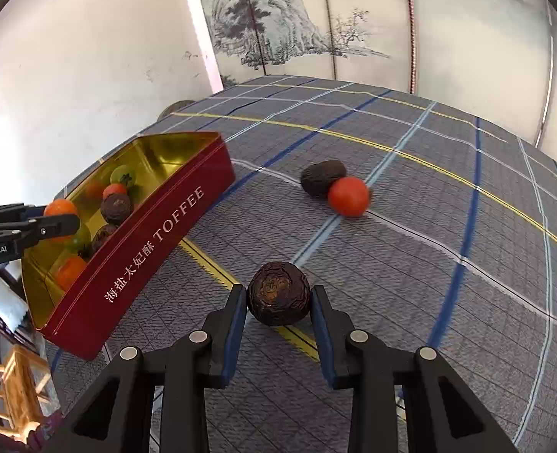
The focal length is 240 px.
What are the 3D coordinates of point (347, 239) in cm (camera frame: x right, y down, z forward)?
(4.9, 0.9, 16.3)

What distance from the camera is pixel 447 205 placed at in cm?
16.9

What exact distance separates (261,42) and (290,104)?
1120 mm

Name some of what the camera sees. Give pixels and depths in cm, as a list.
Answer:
- small red tomato [348, 195]: 16.1 cm
- dark brown wrinkled fruit [279, 294]: 10.7 cm

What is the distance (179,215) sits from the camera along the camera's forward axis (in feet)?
0.589

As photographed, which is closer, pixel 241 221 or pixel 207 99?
pixel 241 221

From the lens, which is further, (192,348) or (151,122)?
(151,122)

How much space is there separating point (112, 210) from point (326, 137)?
0.261 m

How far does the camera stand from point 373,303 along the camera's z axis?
0.413ft

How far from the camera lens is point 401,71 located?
0.625m

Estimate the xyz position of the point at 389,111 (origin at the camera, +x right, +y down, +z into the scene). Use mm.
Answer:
(184, -192, 327)

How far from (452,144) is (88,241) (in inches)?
18.15

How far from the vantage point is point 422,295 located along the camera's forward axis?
12.2 cm

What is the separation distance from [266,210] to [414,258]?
122 millimetres

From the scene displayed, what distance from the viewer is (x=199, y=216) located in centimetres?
20.2

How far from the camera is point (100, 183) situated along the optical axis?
246 millimetres

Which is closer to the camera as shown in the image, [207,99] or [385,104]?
[385,104]

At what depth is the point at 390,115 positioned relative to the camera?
31.5 cm
